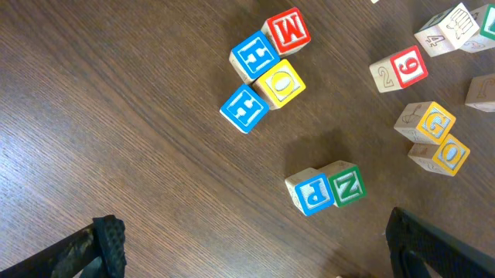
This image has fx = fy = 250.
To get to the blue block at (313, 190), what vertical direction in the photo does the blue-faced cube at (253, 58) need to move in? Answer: down
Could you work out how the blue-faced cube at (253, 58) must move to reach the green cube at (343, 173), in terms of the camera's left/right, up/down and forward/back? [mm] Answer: 79 to the right / 96 down / 16 forward
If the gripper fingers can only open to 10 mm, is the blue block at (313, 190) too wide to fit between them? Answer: Yep
